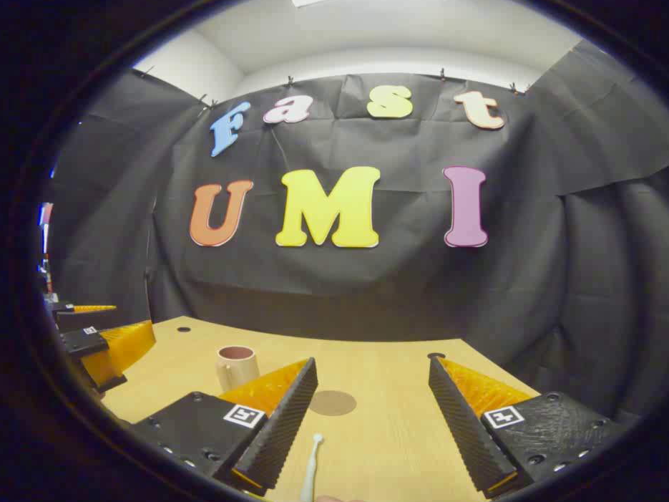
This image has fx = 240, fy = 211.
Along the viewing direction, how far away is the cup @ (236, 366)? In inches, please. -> 13.6 inches.
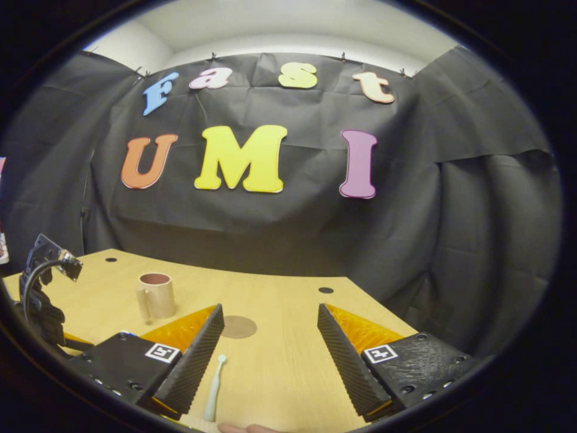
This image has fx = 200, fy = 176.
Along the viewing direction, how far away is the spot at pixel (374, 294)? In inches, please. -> 28.4 inches.
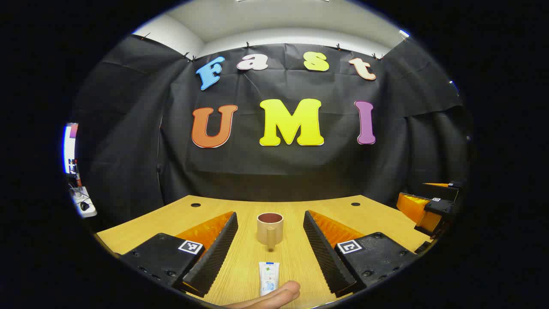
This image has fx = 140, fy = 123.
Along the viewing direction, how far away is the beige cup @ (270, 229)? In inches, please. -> 10.9 inches.
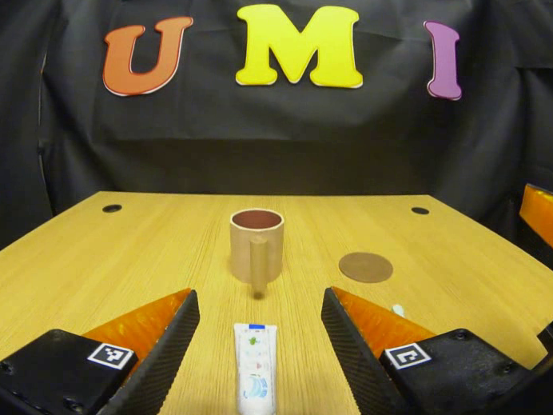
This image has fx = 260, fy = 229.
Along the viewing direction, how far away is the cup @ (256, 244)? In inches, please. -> 11.4 inches.
